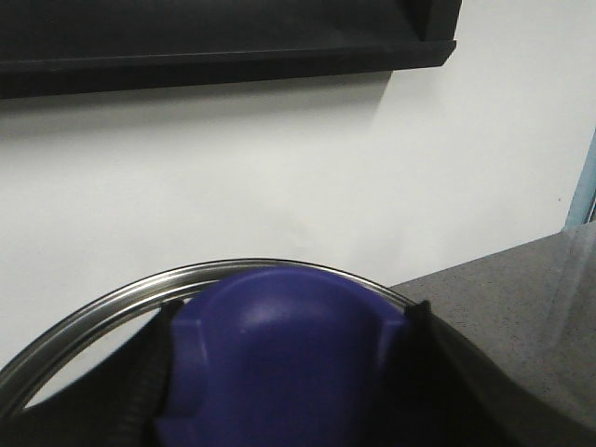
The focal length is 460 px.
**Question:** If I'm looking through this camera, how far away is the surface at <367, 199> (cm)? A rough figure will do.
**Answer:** Roughly 53 centimetres

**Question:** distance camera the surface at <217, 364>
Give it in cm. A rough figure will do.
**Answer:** Roughly 10 centimetres

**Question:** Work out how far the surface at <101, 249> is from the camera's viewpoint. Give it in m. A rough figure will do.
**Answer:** Roughly 0.40 metres

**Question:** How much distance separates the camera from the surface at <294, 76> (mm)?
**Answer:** Roughly 353 millimetres

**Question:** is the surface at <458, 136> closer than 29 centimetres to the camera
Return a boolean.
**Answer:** False

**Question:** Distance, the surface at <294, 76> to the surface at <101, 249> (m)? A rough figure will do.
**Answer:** Roughly 0.22 metres

